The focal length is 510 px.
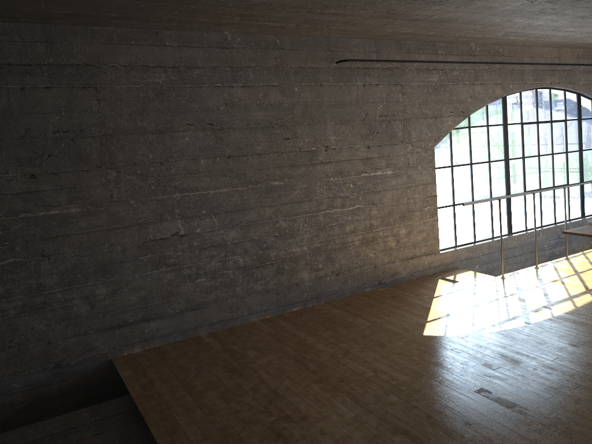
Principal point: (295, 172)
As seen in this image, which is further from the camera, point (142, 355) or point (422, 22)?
point (422, 22)

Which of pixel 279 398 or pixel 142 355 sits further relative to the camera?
pixel 142 355

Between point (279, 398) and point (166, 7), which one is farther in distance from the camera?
point (166, 7)

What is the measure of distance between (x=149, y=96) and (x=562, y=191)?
34.3 m

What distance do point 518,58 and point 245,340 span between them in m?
4.67

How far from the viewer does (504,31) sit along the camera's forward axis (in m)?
5.20

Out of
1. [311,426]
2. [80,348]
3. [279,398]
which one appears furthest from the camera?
[80,348]

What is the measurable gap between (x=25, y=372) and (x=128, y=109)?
2.03 meters

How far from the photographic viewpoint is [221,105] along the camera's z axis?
14.1 ft

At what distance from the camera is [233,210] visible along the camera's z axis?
439 centimetres

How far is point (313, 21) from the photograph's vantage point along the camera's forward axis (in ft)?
13.6

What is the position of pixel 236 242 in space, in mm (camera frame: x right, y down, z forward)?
(-512, 606, 4409)

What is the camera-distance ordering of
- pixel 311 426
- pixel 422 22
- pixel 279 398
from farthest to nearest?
pixel 422 22
pixel 279 398
pixel 311 426

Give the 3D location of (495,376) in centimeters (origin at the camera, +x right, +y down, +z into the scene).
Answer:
(125, 128, 321)

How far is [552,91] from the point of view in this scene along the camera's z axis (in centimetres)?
2802

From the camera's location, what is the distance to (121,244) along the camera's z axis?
3929mm

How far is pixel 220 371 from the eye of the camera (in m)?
3.55

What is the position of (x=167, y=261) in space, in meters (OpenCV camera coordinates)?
(-1.03, 0.72, 4.11)

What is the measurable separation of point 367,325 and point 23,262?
266 centimetres

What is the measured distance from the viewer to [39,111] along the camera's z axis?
363 centimetres

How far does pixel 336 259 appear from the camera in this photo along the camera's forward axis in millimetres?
4936

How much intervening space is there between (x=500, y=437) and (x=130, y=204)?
2906 millimetres

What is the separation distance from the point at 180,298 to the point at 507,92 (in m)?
4.46
